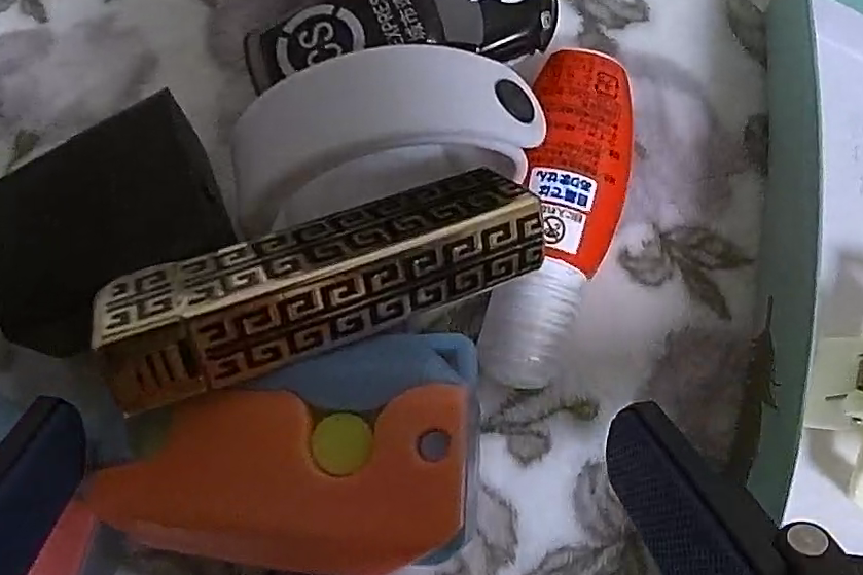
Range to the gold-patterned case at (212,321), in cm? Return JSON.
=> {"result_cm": 10}
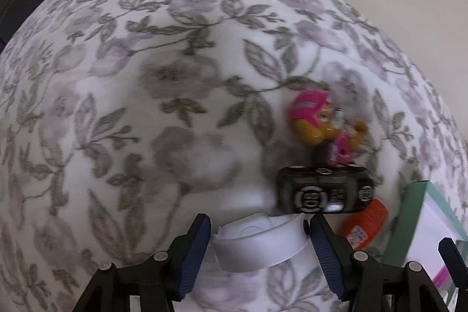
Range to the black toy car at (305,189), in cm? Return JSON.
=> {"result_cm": 12}
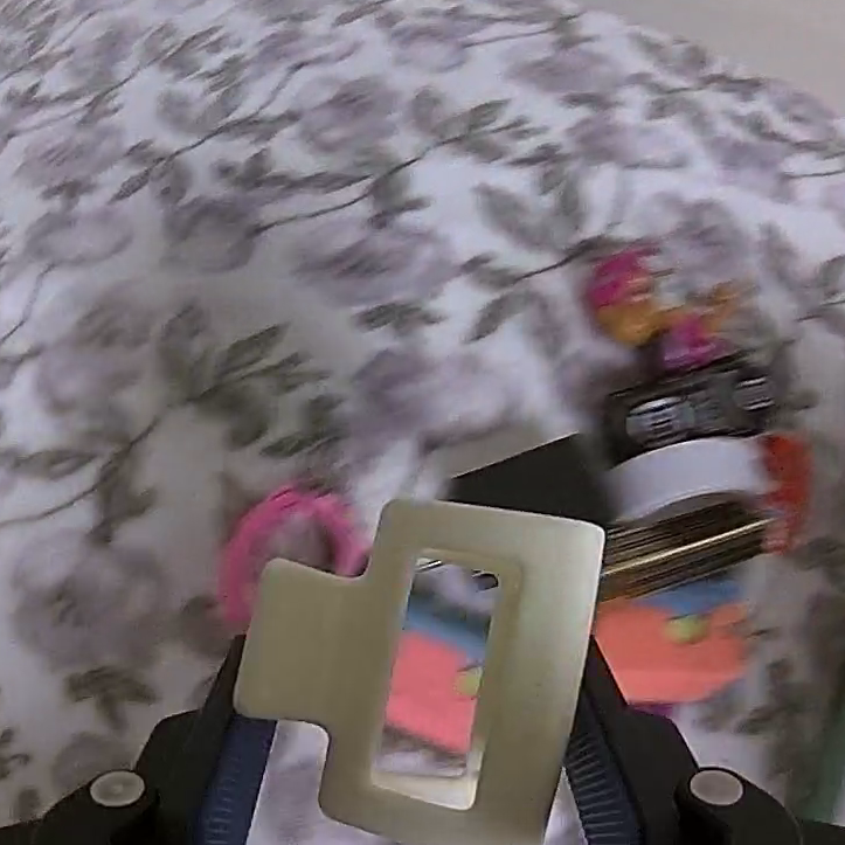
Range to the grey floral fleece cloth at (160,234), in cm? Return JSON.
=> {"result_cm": 34}
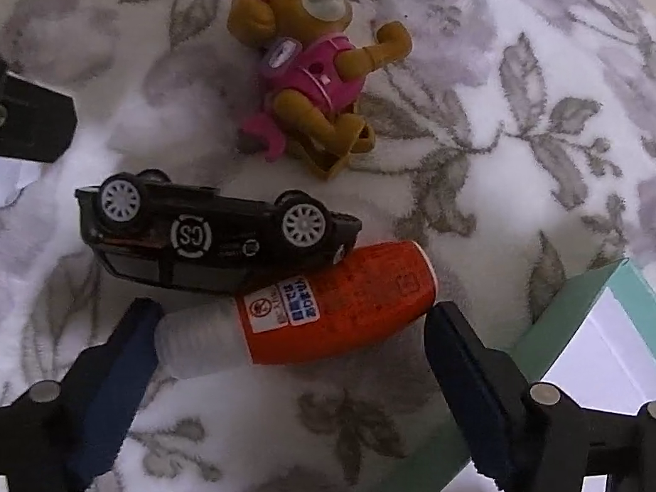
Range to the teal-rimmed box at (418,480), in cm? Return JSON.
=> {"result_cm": 9}
